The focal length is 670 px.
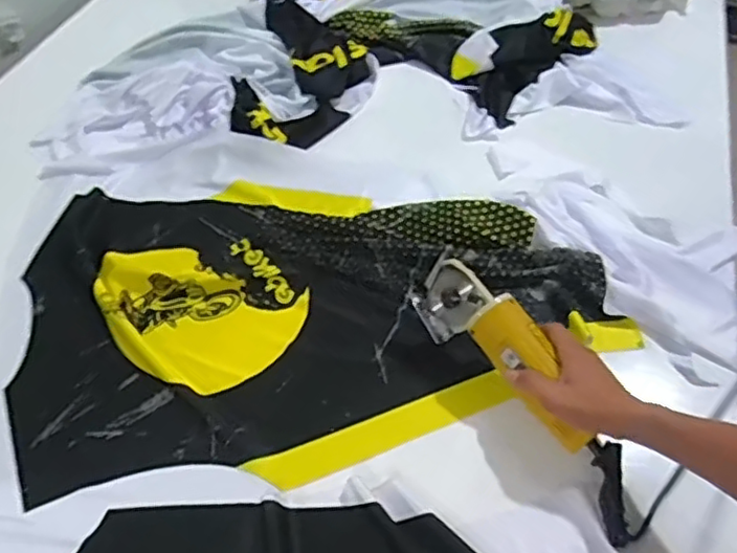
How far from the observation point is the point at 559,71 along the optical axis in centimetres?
111.9

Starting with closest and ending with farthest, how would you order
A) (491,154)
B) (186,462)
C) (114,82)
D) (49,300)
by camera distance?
1. (186,462)
2. (49,300)
3. (491,154)
4. (114,82)

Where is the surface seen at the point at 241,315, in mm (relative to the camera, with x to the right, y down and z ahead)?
(-156, 48, 841)

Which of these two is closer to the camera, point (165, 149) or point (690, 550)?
point (690, 550)

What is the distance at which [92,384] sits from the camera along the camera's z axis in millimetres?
784

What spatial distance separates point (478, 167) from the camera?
101.2 centimetres

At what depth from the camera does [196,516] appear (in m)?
0.68

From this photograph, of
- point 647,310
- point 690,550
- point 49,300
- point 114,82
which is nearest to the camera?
point 690,550

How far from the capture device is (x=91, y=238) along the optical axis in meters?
0.95

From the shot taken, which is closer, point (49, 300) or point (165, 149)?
point (49, 300)

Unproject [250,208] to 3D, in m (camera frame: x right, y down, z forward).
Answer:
(-0.167, -0.096, 0.968)

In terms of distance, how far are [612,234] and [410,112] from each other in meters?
0.40

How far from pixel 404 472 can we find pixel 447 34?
821mm

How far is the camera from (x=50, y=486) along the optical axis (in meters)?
0.71

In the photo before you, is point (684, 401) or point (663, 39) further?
point (663, 39)

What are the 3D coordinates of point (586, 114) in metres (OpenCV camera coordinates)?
(0.356, -0.264, 1.082)

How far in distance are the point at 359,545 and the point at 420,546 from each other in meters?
0.06

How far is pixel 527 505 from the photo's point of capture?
2.189 feet

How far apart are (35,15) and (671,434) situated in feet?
5.12

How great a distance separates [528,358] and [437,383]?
123mm

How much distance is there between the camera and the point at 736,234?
87.7cm

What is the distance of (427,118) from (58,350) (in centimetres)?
64.5

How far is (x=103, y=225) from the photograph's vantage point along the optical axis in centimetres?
96.6
